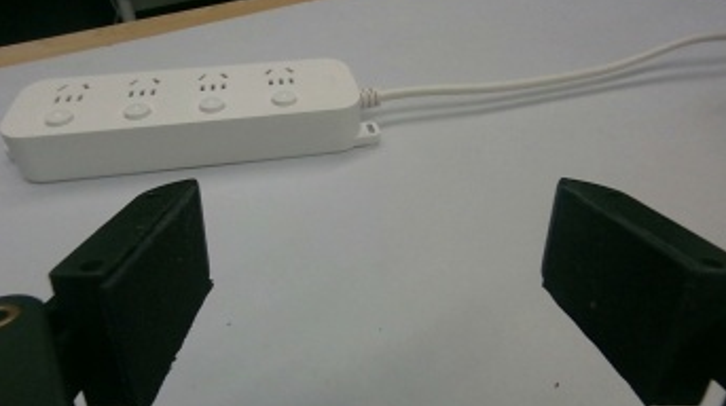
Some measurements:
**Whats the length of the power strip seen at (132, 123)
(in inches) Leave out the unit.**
7.7

